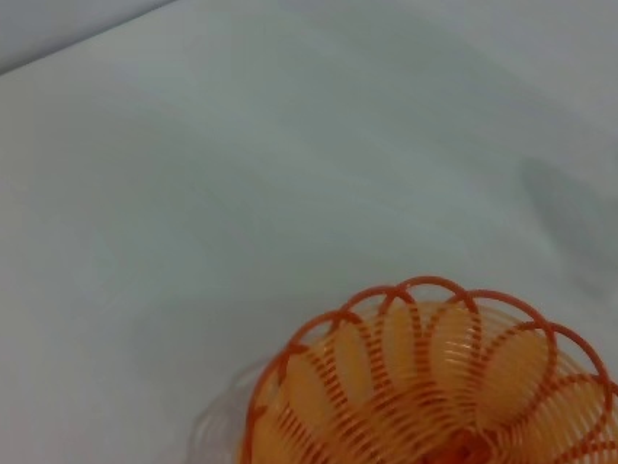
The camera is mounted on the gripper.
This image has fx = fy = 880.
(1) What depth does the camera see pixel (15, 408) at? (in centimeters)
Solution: 33.5 centimeters
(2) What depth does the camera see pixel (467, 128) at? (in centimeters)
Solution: 56.4 centimeters
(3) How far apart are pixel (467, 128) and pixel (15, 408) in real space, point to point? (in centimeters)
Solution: 33.8 centimeters
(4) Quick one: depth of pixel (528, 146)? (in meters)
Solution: 0.571 meters
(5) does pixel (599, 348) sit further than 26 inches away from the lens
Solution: no
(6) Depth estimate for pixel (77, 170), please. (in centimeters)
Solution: 43.1 centimeters
